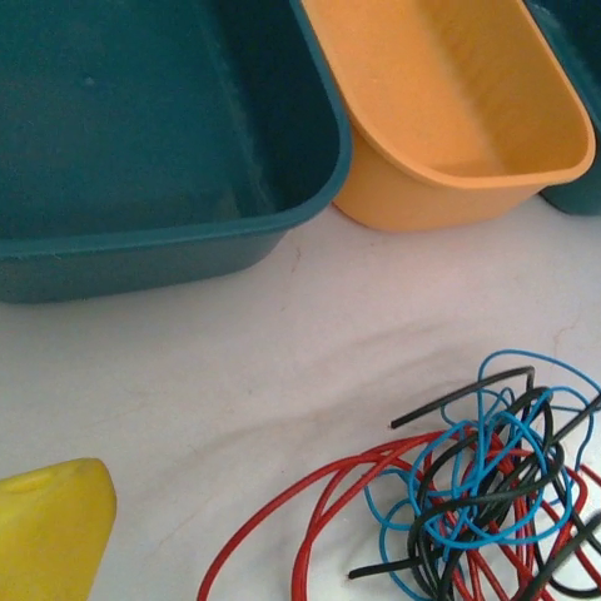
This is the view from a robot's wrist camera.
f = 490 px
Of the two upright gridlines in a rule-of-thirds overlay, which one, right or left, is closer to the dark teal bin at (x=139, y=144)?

left

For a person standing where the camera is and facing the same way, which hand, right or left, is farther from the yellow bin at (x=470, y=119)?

left

